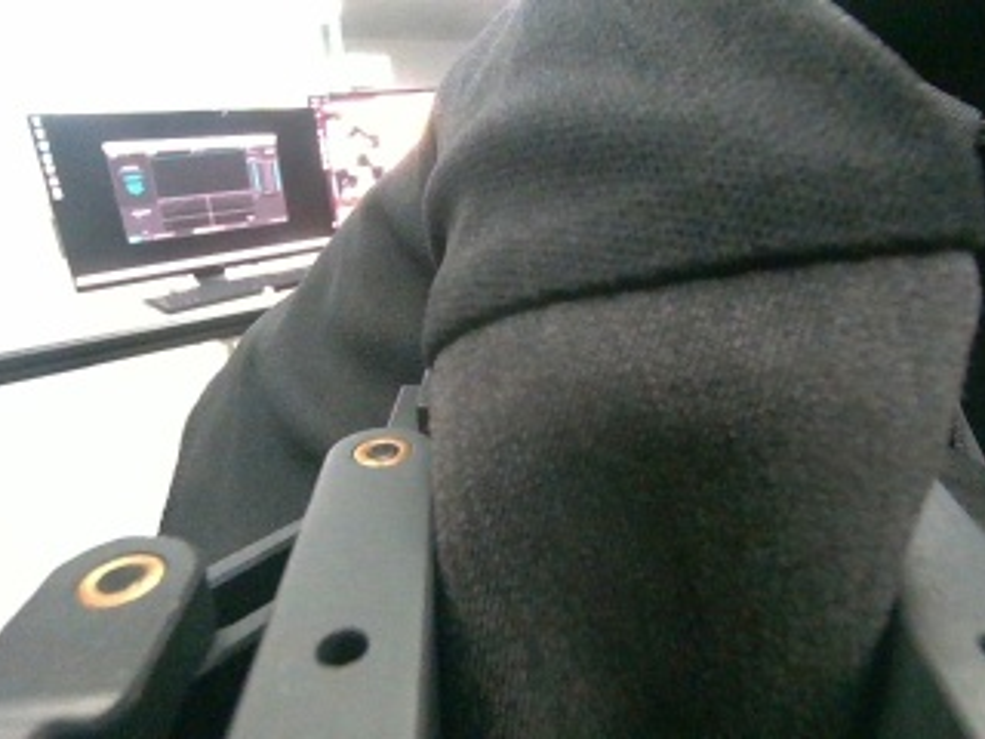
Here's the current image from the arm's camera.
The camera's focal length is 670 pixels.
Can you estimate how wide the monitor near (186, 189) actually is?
Roughly 36.7 centimetres.
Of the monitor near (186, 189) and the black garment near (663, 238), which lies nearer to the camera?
The black garment.
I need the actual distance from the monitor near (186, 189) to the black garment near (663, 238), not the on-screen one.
Roughly 179.9 centimetres.
